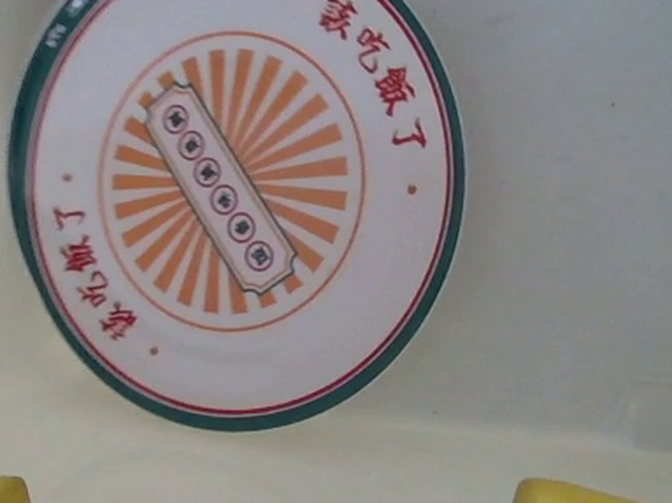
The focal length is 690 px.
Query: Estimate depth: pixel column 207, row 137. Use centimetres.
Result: ~25.2 centimeters
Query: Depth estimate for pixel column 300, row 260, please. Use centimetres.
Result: ~24.7 centimeters
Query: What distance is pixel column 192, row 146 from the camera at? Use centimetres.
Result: ~25.4 centimeters
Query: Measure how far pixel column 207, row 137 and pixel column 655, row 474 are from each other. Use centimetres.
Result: ~19.8 centimeters
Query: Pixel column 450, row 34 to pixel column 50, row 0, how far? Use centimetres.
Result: ~16.5 centimeters
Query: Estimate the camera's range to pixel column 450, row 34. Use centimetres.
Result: ~25.7 centimeters
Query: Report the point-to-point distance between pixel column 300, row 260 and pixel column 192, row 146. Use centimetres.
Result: ~6.0 centimeters
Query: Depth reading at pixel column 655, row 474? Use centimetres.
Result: ~24.8 centimeters
